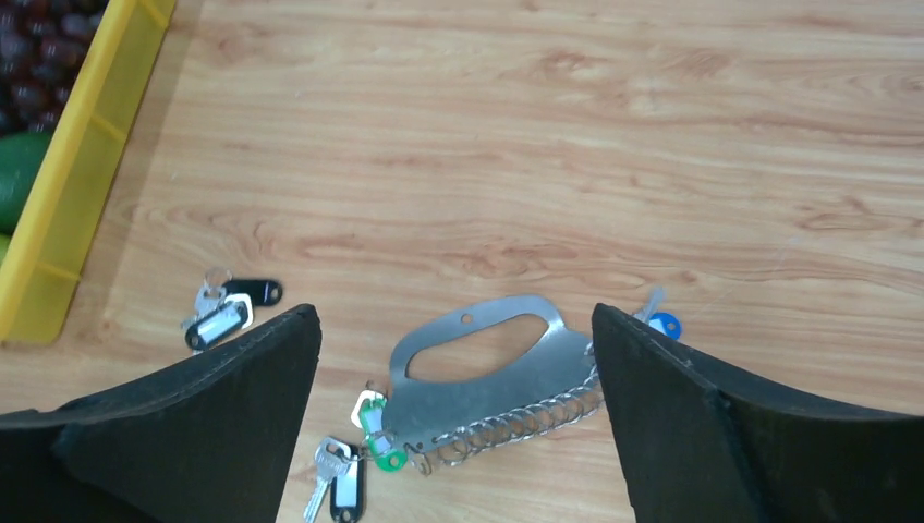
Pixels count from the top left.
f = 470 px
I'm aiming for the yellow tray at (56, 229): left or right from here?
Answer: left
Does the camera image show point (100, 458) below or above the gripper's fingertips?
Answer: below
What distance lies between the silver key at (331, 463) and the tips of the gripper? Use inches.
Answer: approx. 8.1in
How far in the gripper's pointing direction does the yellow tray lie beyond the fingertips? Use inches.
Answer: approx. 5.7in
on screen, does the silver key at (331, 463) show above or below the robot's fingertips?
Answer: below
